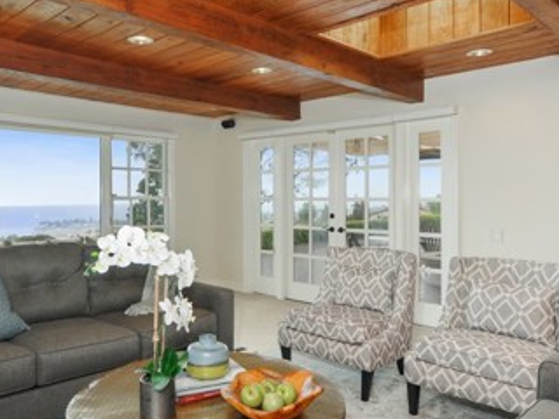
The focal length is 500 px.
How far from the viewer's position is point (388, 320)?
3.30 metres

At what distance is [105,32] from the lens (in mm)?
3250

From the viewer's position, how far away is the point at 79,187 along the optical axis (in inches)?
215

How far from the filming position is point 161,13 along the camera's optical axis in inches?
99.1

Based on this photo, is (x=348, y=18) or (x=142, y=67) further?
(x=142, y=67)

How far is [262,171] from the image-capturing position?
6463 mm

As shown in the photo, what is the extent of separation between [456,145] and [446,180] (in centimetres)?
33

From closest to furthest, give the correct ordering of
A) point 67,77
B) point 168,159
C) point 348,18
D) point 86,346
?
point 86,346, point 348,18, point 67,77, point 168,159

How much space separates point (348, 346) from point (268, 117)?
326cm

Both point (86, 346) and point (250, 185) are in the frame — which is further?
point (250, 185)

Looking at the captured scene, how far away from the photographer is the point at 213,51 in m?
3.76

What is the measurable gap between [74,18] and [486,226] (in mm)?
3702

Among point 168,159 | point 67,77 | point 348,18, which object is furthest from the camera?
point 168,159

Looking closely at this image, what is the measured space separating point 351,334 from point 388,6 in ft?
6.42

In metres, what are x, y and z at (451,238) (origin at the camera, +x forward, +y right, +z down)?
(4.79, 1.56, 0.26)

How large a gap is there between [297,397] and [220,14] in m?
2.10

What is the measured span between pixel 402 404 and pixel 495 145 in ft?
8.23

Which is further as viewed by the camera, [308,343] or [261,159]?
[261,159]

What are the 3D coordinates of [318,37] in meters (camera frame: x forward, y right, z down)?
(3.50, 0.26, -1.19)

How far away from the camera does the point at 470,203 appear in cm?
467

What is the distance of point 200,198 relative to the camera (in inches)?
264

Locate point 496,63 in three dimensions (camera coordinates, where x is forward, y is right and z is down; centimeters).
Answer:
(441, 182, -124)

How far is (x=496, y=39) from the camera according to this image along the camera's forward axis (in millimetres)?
3597
